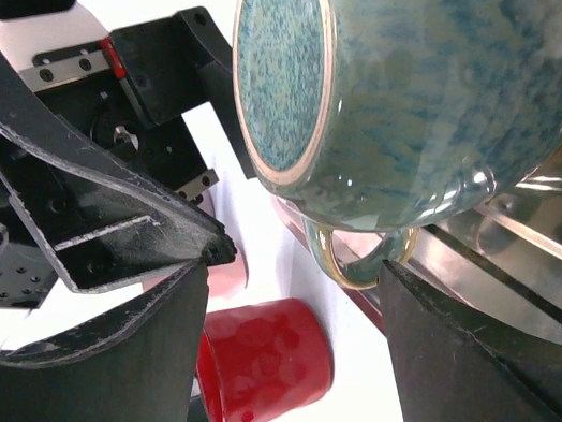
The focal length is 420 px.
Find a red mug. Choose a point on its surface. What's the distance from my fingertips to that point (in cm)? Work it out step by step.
Where the fingertips would meet: pixel (290, 260), depth ≈ 14.9 cm
Red mug: pixel (264, 365), depth ≈ 28.3 cm
Forward = object depth - fingertip depth = 28.3 - 14.9 = 13.4 cm
Right of the fingertips ≈ -1.8 cm
Down from the fingertips ≈ 8.7 cm
Distance = √(forward² + right² + down²) = √(13.4² + (-1.8)² + 8.7²) = 16.1 cm
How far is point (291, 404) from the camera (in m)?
0.29
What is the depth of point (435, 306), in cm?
9.5
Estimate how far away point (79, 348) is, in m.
0.07
